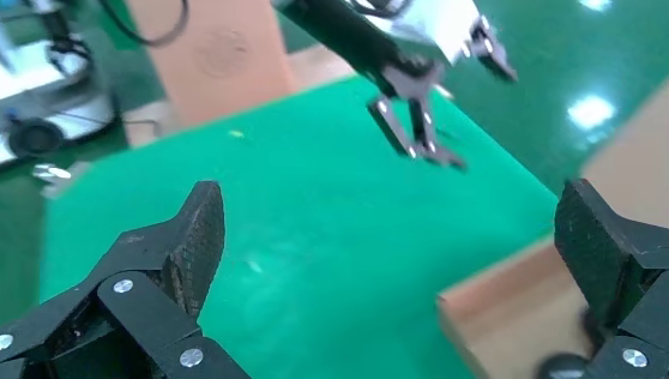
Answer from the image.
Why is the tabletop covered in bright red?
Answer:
The tabletop surface is actually green, not red.
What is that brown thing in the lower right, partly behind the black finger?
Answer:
It looks like an open cardboard box.
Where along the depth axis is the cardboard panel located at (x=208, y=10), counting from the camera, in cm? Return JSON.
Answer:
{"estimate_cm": 115.2}
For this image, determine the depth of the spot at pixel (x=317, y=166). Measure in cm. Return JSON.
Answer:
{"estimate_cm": 63.9}
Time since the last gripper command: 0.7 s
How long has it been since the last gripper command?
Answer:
It has been 0.7 seconds since the last gripper command.
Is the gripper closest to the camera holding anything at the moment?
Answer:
No, nothing
